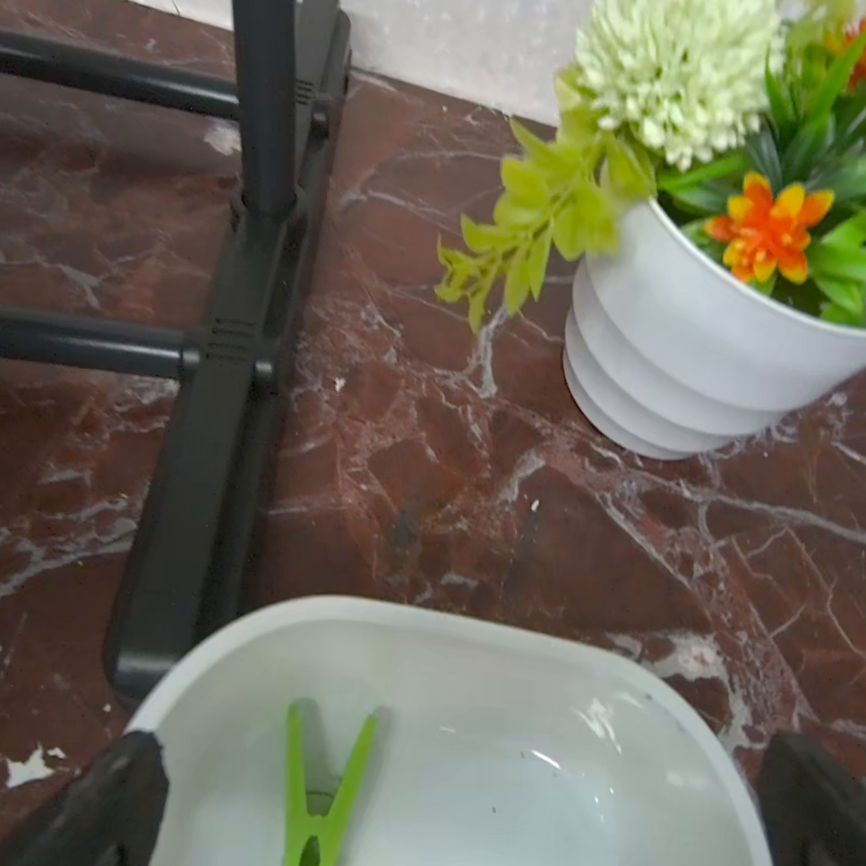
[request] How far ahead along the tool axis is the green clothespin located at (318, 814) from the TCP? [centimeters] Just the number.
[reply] 5.3
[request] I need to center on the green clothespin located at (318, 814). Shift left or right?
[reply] left
